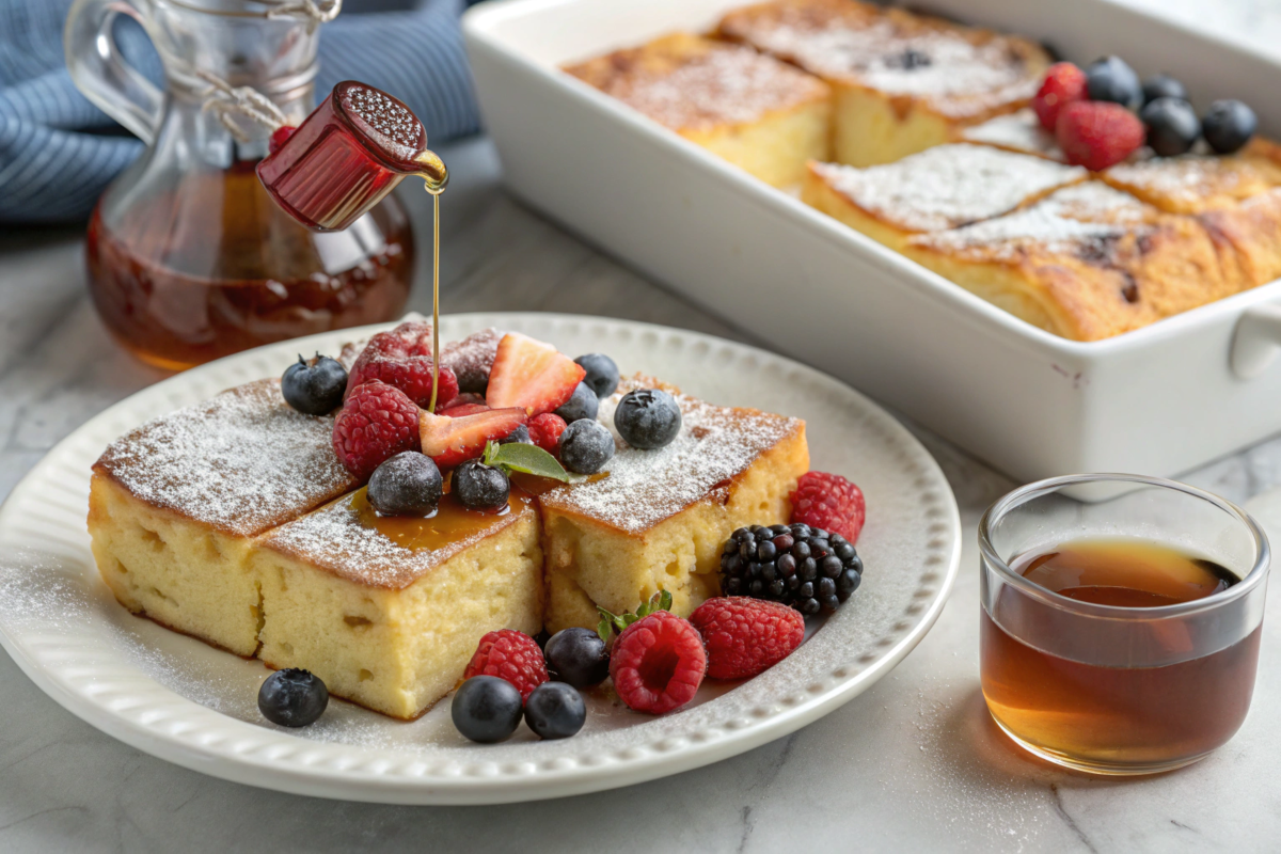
What depth would a depth sensor at the camera report for the berry topping pile at (1115, 117) in mm?

Approx. 643 millimeters.

Could you estimate how far the blackberry at (790, 566) is from the camera in mm?

Approx. 483 millimeters.

Range to the sliced strawberry at (465, 432) in mm?

Approx. 487 millimeters.

Please tell me the depth of the red raspberry at (405, 364) as seen from the camera. Give it in mm.

Approx. 508 millimeters.

